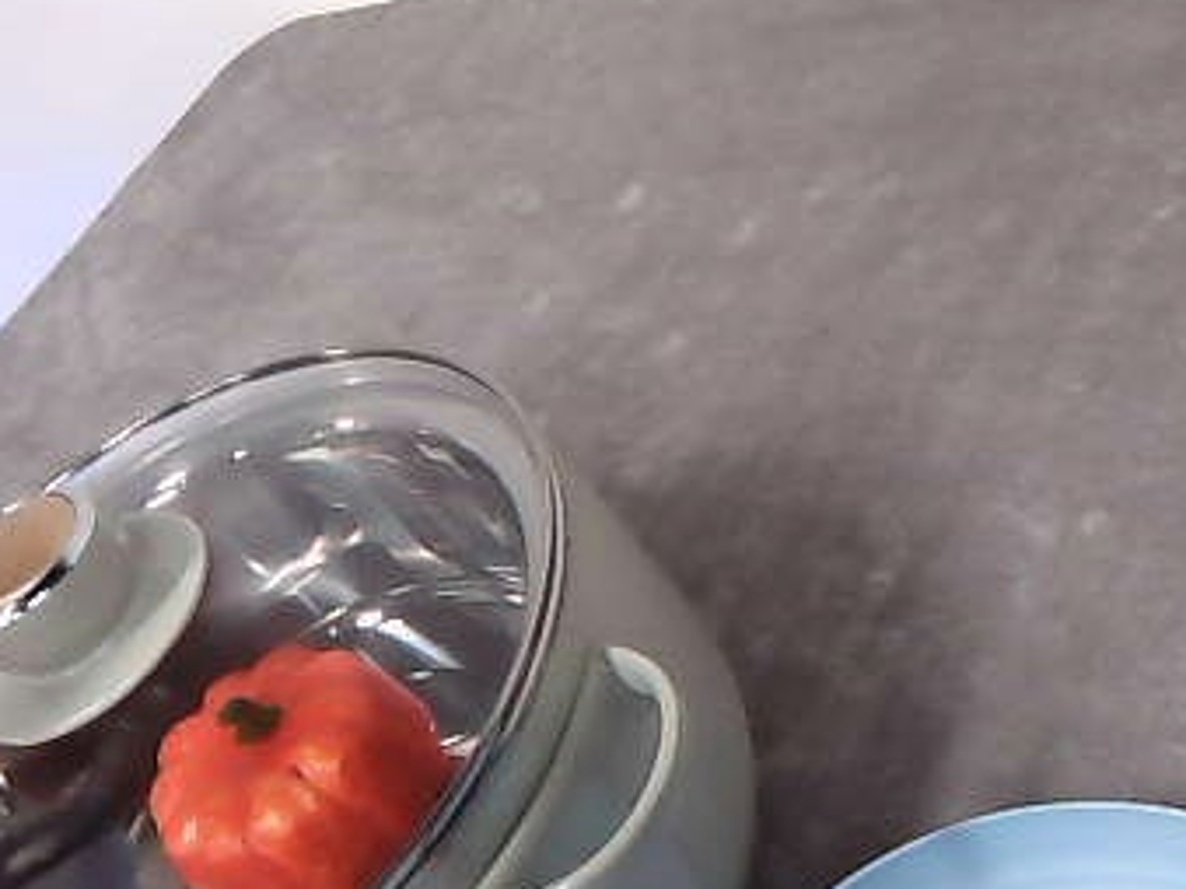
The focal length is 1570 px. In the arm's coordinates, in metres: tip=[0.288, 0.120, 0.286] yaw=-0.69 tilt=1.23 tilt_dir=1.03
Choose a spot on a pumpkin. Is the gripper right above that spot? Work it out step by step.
Pumpkin: pixel (299, 778)
Where the gripper would land: below the picture
Offset right in the picture ≈ -0.178 m
Offset up in the picture ≈ 0.183 m
Picture right, in the arm's axes = (cos(yaw), sin(yaw)) = (cos(-0.69), sin(-0.69)) = (0.771, -0.637)
Picture up, in the arm's axes = (-sin(yaw), cos(yaw)) = (0.637, 0.771)
Move = offset right × picture right + offset up × picture up = -0.178 × (0.771, -0.637) + 0.183 × (0.637, 0.771) = (-0.021, 0.254) m
New position = tip + move = (0.288, 0.120) + (-0.021, 0.254) = (0.267, 0.374) m
Distance to move = √((-0.021)² + 0.254²) = 0.255 m
Lined up (within 0.02 m)? 0.255 ≥ 0.02, so no
